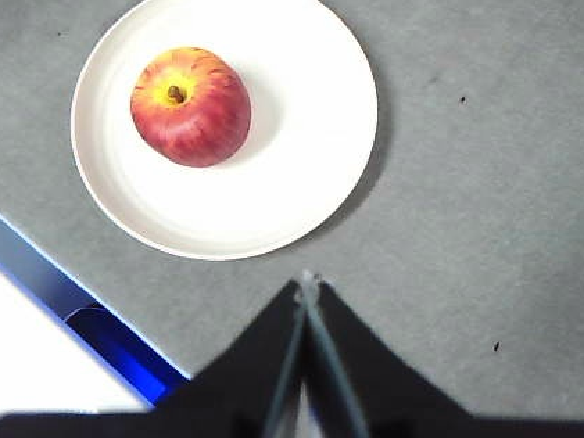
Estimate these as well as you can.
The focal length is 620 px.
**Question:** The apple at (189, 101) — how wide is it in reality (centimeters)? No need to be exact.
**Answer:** 7

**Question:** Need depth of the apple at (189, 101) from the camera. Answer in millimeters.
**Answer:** 369

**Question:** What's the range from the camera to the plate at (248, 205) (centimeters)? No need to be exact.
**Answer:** 41

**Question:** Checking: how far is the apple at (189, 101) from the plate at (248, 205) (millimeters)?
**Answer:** 81

